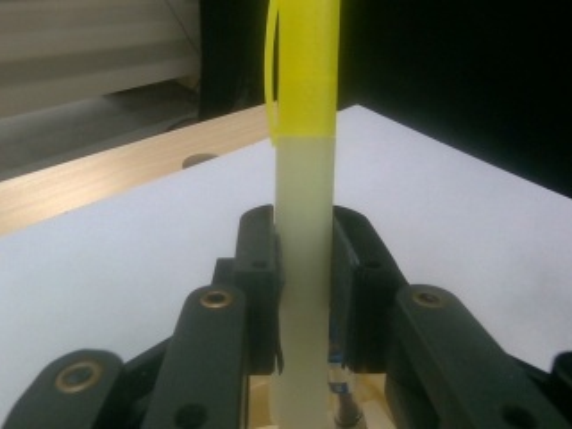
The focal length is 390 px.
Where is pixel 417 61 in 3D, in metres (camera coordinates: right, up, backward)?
(0.279, 0.326, -0.843)

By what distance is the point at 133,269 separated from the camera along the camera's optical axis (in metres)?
0.259

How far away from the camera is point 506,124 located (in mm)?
769

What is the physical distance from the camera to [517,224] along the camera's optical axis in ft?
1.215

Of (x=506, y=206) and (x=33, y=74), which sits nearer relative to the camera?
(x=506, y=206)

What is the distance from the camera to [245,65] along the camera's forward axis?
4.789 feet

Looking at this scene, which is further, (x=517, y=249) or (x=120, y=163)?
(x=120, y=163)

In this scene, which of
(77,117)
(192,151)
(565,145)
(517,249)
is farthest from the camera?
(77,117)

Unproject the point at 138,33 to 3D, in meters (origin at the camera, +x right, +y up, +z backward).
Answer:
(-0.555, 0.681, -1.419)

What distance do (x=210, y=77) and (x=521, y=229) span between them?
1.496 m

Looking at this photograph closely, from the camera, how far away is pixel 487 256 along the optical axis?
32.9 centimetres

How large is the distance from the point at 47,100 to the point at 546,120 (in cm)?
142.6

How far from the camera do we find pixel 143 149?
16.45 inches

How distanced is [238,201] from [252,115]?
22.2cm

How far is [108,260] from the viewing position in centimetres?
26.1

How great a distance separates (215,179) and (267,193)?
50mm

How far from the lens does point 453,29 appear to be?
78.0 centimetres

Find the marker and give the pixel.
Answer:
(304, 269)
